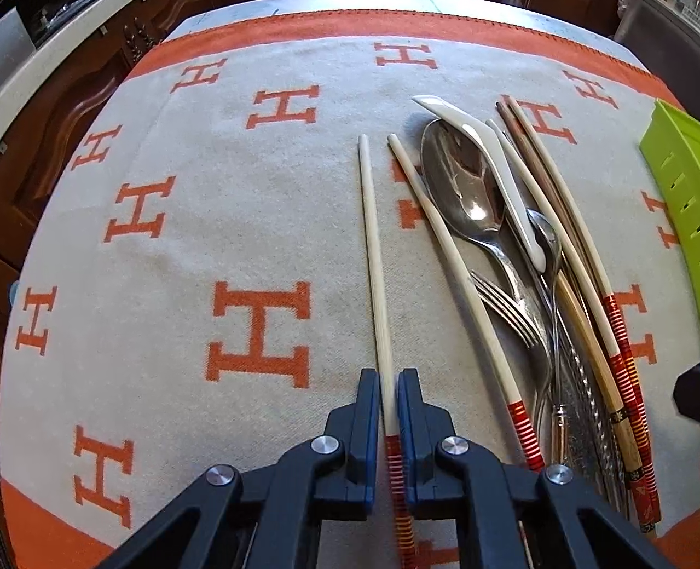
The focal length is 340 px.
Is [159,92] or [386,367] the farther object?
[159,92]

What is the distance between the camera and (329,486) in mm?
70

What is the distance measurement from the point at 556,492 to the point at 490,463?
19 mm

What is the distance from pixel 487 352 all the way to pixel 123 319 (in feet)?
0.58

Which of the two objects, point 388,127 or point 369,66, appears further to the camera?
point 369,66

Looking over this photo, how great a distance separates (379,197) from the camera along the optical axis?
0.16 m

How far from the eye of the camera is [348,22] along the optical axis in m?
0.26

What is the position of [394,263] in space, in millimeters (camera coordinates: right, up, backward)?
(20, 9, -148)

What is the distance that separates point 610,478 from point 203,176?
0.856 feet

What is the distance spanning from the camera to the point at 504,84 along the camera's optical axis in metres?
0.20

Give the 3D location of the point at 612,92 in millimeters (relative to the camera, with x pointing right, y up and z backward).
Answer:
(248, 194, -213)

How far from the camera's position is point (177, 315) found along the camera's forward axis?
0.476ft

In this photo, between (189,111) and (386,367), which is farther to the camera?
(189,111)

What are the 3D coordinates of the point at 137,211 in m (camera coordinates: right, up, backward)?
(-0.131, 0.045, -0.173)

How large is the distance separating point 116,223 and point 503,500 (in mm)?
229

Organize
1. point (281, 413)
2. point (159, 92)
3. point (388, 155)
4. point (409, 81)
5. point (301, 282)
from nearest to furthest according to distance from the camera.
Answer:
point (281, 413) → point (301, 282) → point (388, 155) → point (409, 81) → point (159, 92)

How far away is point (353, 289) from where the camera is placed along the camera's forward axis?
145 millimetres

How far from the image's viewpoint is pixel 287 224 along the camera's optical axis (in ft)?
0.53

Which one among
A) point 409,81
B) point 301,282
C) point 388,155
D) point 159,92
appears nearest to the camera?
point 301,282

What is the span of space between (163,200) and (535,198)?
0.681 ft

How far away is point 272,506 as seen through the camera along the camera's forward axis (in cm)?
5.8

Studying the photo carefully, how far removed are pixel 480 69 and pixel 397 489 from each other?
28.2 cm

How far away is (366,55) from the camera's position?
223 millimetres
